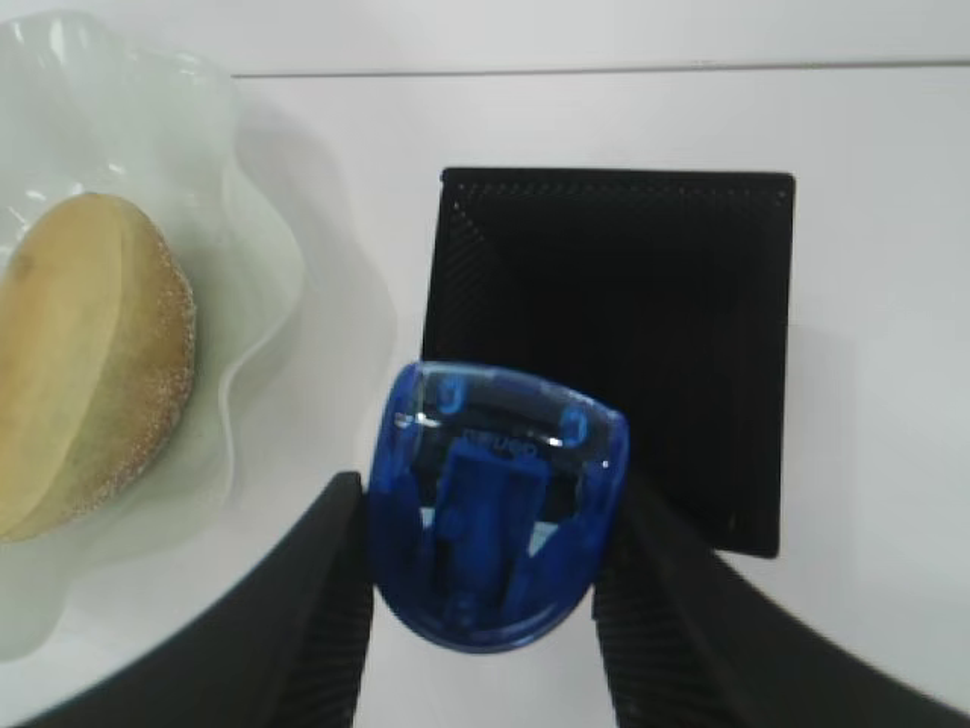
How broad is the blue pencil sharpener?
1.4 in.

